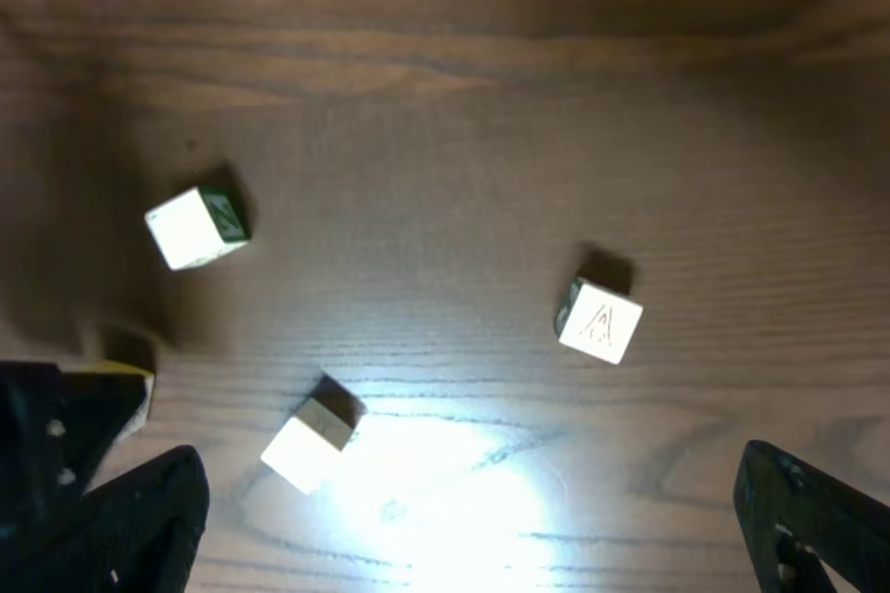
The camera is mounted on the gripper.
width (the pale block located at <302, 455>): 3.3 cm
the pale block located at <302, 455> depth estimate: 26.4 cm
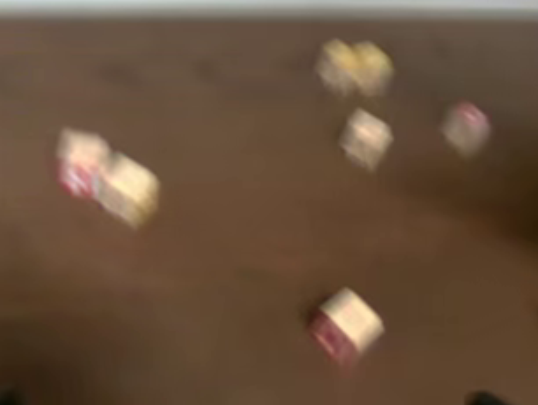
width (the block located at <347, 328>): 4.0 cm
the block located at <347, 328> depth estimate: 38.0 cm
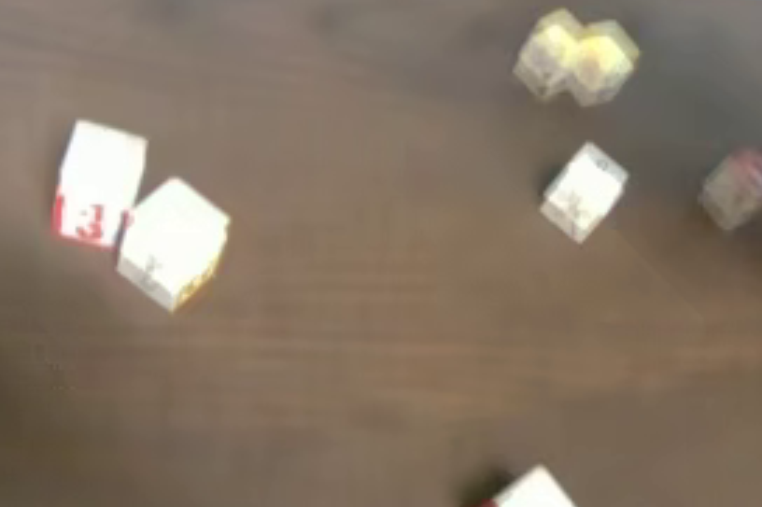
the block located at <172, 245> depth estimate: 36.6 cm
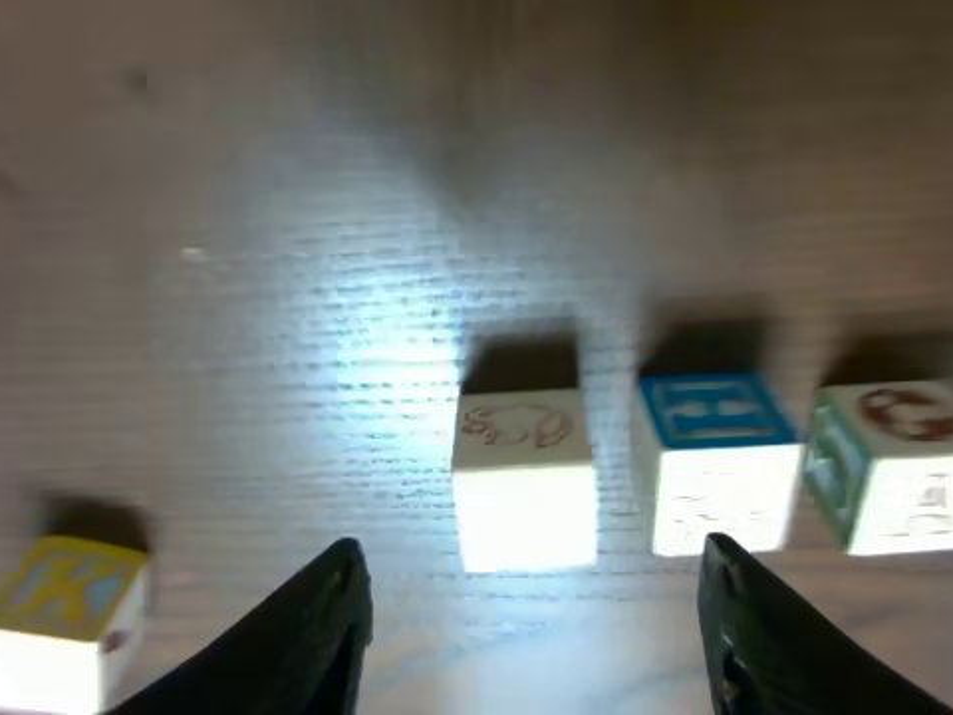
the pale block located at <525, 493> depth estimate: 14.0 cm
